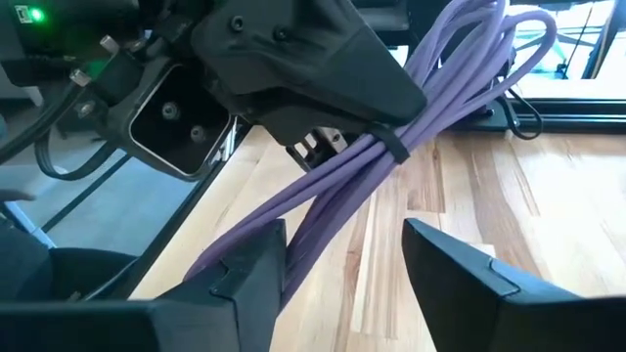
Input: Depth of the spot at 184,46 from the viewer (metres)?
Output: 0.133 metres
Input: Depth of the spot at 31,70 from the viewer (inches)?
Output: 6.0 inches
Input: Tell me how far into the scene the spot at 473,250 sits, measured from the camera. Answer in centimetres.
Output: 8.0 centimetres
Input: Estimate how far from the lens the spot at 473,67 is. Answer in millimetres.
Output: 102 millimetres
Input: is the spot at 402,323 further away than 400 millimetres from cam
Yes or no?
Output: No
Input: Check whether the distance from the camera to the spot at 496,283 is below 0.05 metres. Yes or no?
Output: No
